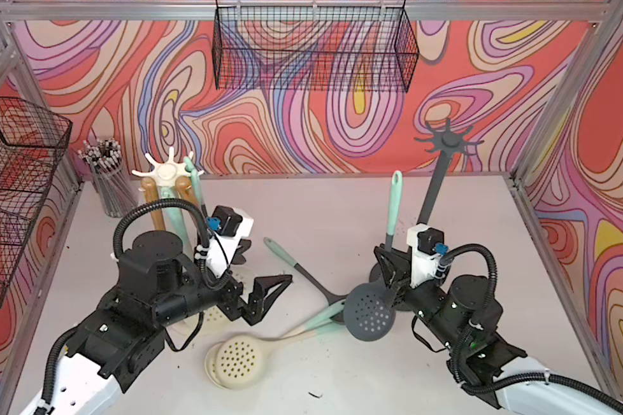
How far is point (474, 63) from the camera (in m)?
1.029
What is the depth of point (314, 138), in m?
1.186
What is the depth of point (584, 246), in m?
1.014
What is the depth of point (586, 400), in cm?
51.4
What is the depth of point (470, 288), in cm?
62.6
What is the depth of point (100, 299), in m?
0.547
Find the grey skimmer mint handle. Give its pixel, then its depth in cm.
(195, 175), 67.5 cm
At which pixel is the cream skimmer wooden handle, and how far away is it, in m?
(183, 186), 0.650 m
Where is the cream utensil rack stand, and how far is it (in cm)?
(168, 172), 67.7 cm
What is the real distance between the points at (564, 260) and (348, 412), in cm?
64.2
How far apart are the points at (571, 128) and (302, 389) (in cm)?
83.1
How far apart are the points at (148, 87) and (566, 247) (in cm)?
103.2
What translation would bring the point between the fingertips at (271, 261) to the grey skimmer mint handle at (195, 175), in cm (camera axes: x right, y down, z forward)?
-11.0, -12.5, -1.4
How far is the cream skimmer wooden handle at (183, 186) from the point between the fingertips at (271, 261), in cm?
16.8
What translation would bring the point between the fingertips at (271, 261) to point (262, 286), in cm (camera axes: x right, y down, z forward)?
-1.1, 2.3, -10.0
